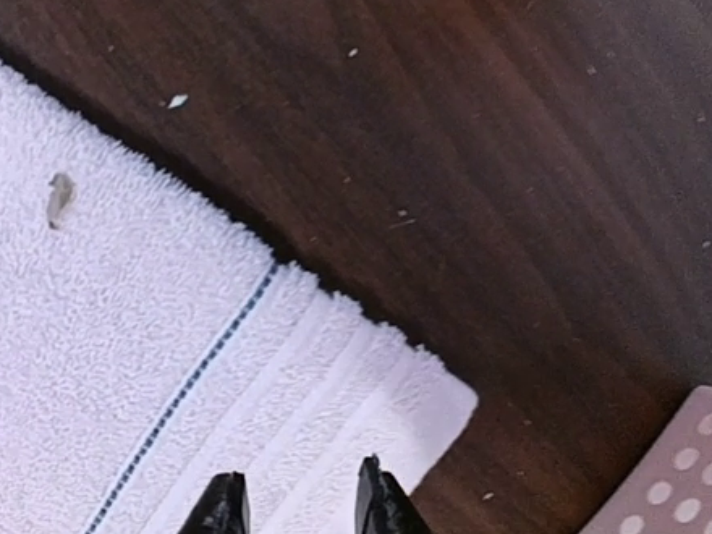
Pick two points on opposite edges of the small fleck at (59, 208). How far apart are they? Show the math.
Actual size ≈ 1.6 cm
Endpoints: (57, 229), (64, 172)
Apparent size = √((64 - 57)² + (229 - 172)²) = 57 px
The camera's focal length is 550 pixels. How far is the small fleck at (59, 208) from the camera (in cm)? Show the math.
Depth = focal length × actual size / apparent size = 550 × 1.6 / 57 = 15.4 cm
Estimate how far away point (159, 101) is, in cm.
15.4
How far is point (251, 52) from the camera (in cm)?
15.7
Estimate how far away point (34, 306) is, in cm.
14.8
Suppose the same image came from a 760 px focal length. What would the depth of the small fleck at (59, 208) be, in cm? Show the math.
Depth = focal length × actual size / apparent size = 760 × 1.6 / 57 = 21.3 cm
